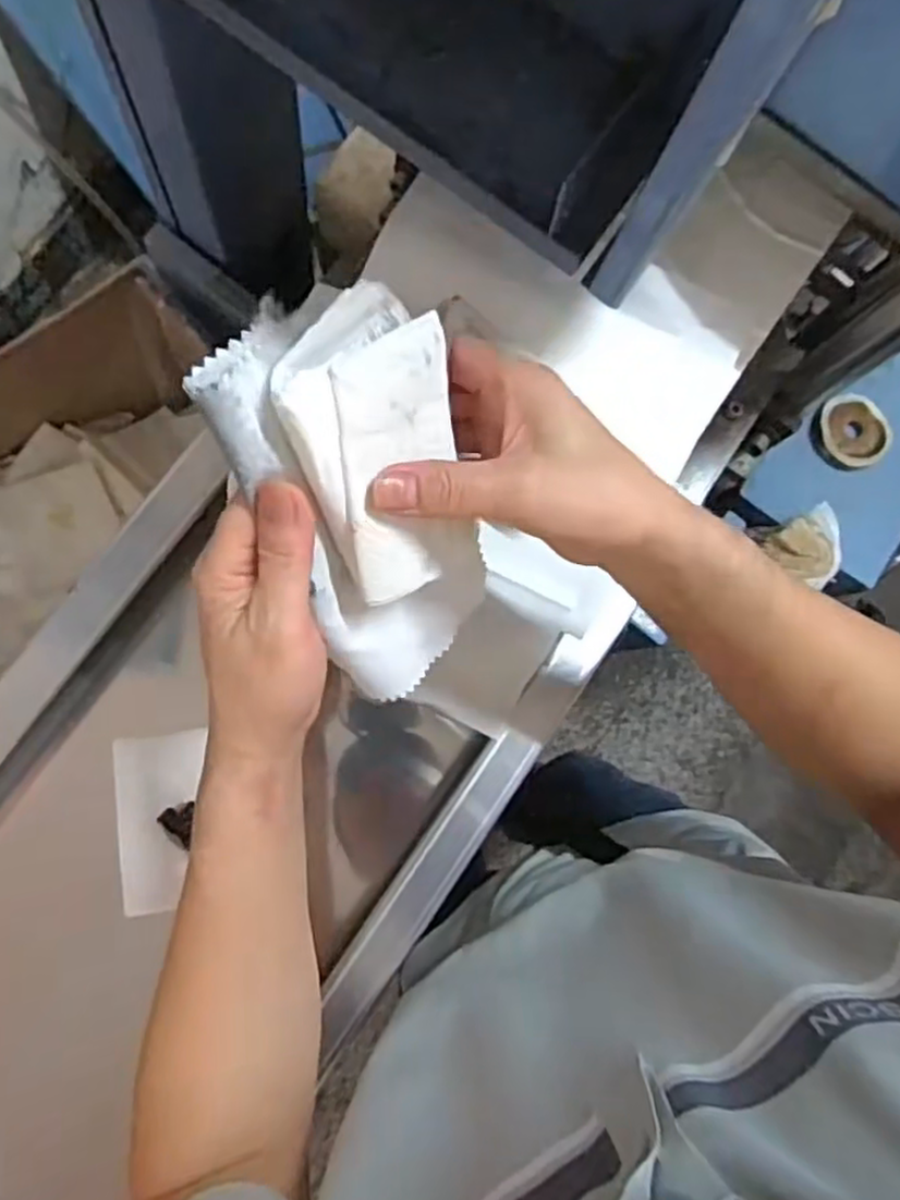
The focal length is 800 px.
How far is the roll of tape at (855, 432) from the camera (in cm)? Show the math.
Edge pixels: (810, 433), (892, 433)
True span ≈ 8.3 cm
Span in the image = 892 - 810 = 82 px
Depth = focal length * true span / span in the image = 800 * 8.3 / 82 = 81.0 cm
